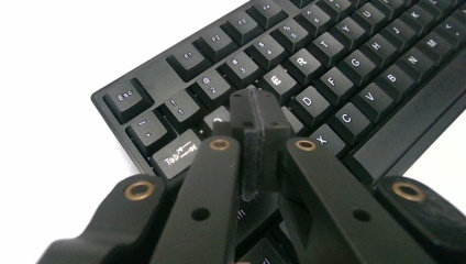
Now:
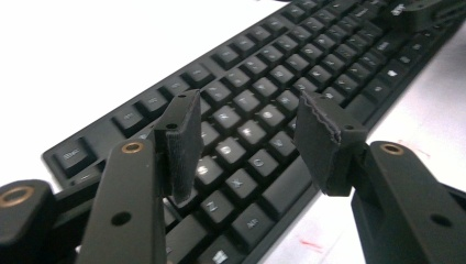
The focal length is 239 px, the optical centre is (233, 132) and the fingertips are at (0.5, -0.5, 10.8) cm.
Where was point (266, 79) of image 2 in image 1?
[350, 19]
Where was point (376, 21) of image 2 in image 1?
out of view
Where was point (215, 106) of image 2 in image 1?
[292, 48]
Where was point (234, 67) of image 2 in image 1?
[311, 4]
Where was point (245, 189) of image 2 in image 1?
[331, 148]
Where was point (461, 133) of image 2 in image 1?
out of view
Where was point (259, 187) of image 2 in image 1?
[348, 148]
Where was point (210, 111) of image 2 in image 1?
[285, 54]
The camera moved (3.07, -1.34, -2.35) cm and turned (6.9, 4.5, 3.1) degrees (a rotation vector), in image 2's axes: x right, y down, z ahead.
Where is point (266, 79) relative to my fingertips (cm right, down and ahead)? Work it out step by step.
In image 1: (350, 19)
Lens distortion: small
Corrected for the turn = (350, 19) rotated by (-6.9, -4.5, -3.1) degrees = (318, 50)
Disparity in x = 318 - 266 = 52 px
Pixels from centre = 318 - 233 = 85 px
Depth = (focal length * move right - pixels from centre * move ahead) / disparity = (239 * 3.07 - 85 * (-2.35)) / 52 = (733.73 - (-199.75)) / 52 = 933.48 / 52 = 18.0 cm
Right of the camera = (x - centre x) * depth / focal length = (266 - 233) * 18.0 / 239 = 2.5 cm
Down from the camera = (y - centre y) * depth / focal length = (79 - 132) * 18.0 / 239 = -4.0 cm
Offset = (right, down, depth) - fingertips = (2.5, -4.0, 18.0) - (0.5, -0.5, 10.8) = (2.0, -3.5, 7.2) cm
Between the fingers? no
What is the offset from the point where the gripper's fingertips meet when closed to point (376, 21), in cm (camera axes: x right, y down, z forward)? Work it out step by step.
In image 1: out of view, so can't triangulate
Estimated depth ≈ 22.0 cm
Right of the camera ≈ 13.3 cm
Down from the camera ≈ -10.3 cm
Offset = (right, down, depth) - fingertips = (13.3, -10.3, 22.0) - (0.5, -0.5, 10.8) = (12.8, -9.8, 11.2) cm
Between the fingers? no
